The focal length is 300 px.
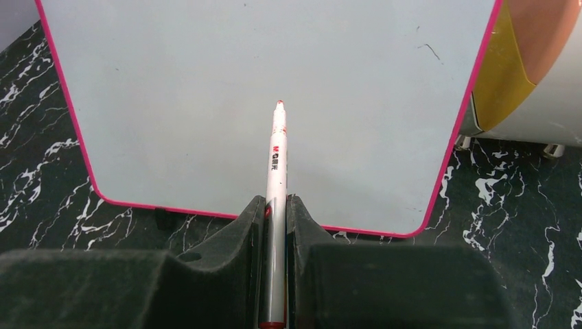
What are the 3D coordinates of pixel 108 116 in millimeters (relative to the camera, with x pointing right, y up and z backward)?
(-204, 58, -329)

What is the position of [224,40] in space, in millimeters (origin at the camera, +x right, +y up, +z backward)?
(-63, 119, -278)

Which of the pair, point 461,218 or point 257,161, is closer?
point 257,161

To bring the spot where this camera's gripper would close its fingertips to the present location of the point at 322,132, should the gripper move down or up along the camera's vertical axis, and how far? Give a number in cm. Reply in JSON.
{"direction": "up", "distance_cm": 5.4}

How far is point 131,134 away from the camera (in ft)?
1.11

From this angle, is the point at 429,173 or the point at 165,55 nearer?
the point at 165,55

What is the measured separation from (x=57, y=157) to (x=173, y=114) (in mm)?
275

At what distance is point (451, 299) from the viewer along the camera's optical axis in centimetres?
3.0

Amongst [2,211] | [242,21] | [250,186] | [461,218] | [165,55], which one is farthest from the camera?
[2,211]

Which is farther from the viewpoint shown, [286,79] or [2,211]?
[2,211]

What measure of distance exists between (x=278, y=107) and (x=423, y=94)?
172mm

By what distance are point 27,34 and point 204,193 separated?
545 millimetres

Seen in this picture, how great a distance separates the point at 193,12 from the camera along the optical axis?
27.0 cm

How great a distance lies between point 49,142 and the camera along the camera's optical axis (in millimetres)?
467

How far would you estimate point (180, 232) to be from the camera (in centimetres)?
40.0

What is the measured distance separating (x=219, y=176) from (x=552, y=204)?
0.44m

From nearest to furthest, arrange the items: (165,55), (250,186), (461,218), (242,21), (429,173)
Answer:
(242,21) → (165,55) → (429,173) → (250,186) → (461,218)

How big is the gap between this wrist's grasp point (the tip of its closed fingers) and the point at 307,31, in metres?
0.18

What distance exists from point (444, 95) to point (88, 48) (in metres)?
0.35

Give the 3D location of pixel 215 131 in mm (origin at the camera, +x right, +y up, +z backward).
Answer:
(-82, 39, -323)

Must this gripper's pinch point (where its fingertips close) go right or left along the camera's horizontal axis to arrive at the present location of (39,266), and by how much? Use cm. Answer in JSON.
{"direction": "left", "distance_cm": 2.0}

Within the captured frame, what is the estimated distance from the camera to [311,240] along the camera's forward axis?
89 mm

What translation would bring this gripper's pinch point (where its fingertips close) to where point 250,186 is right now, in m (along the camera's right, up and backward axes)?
(-0.040, -0.004, -0.203)

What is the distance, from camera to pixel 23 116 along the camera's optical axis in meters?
0.49

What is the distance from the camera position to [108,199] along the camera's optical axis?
0.39 m

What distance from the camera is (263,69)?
0.29m

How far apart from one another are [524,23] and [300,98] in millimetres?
228
